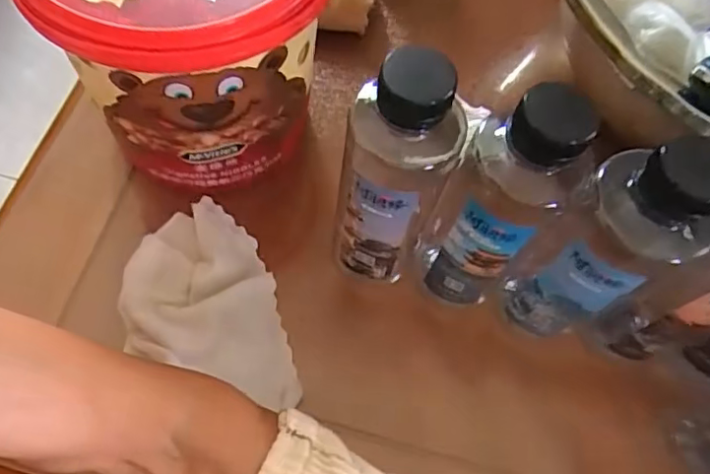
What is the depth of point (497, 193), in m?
0.266
